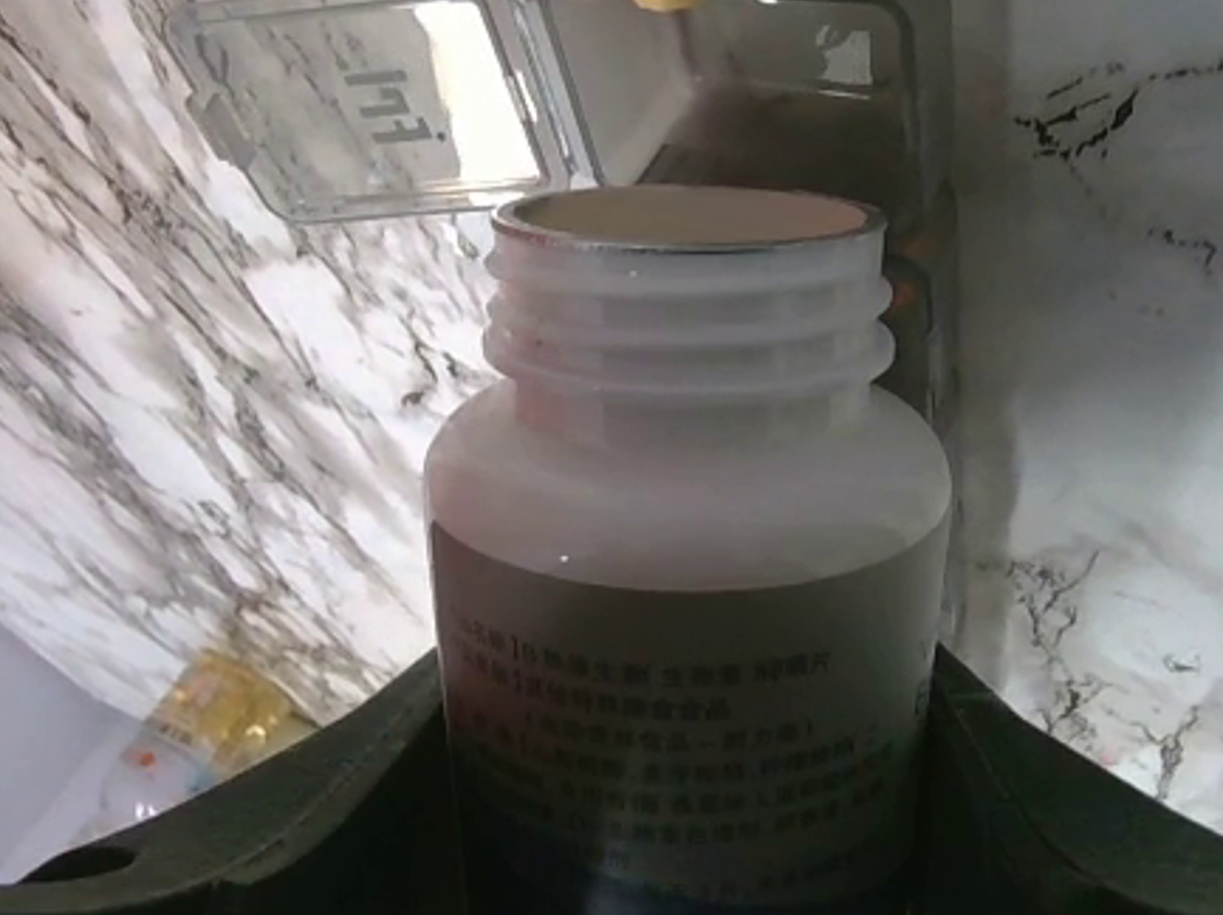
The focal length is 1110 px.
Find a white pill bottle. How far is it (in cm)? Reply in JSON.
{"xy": [687, 518], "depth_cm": 8.7}
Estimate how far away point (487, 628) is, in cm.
9.5
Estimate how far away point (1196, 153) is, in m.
0.114
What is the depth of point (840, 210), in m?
0.099
